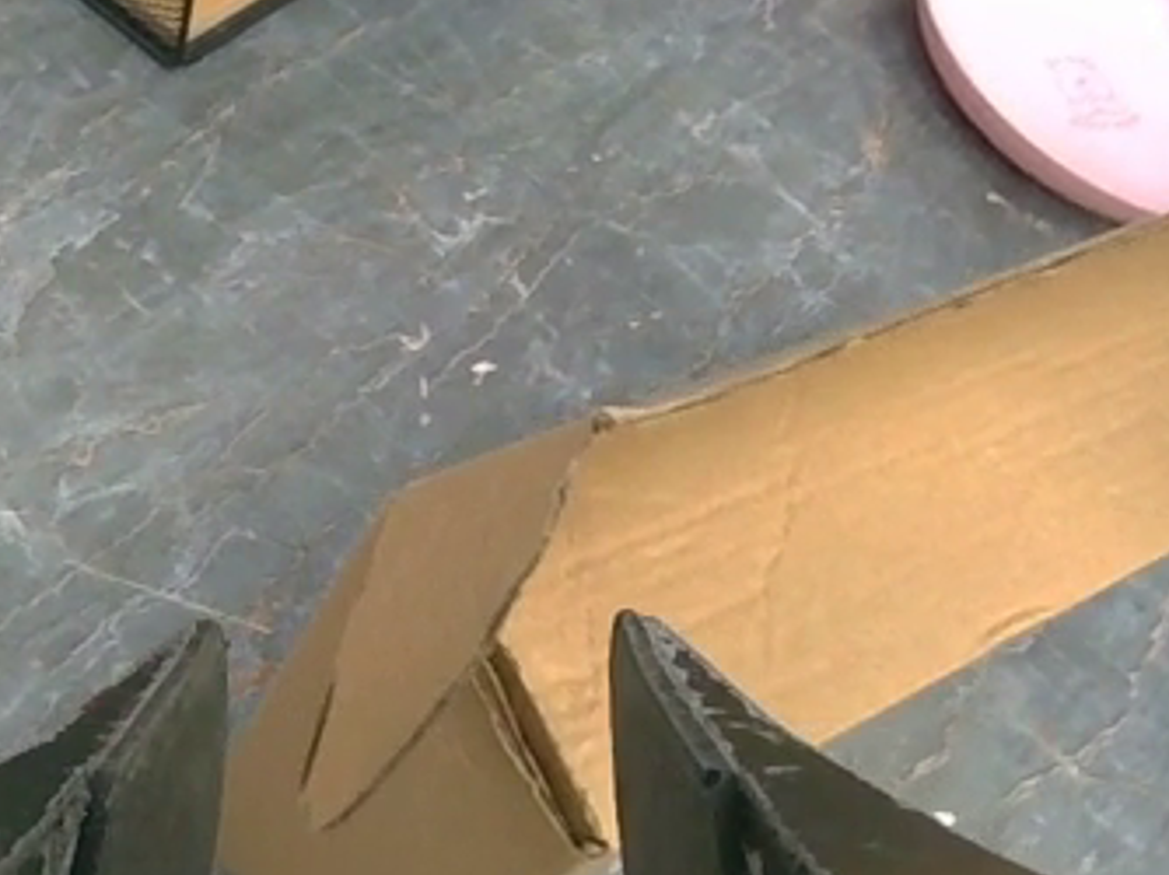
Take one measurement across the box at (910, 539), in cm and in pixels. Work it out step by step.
True span ≈ 5.8 cm
Opposite edges: (808, 354), (975, 657)
Span in pixels = sqrt((975 - 808)^2 + (657 - 354)^2) = 346 px
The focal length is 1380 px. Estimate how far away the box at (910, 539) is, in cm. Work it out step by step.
Distance = focal length * true span / span in pixels = 1380 * 5.8 / 346 = 23.1 cm
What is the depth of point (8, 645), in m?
0.366
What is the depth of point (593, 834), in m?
0.192
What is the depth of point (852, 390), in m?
0.242
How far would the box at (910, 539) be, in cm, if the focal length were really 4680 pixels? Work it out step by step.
Distance = focal length * true span / span in pixels = 4680 * 5.8 / 346 = 78.5 cm
